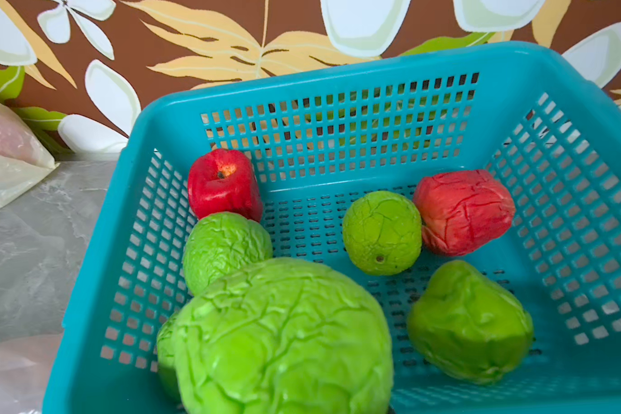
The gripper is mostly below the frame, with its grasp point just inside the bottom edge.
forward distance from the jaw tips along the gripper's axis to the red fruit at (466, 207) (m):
0.151
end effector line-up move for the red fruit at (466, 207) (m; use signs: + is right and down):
0.132, -0.005
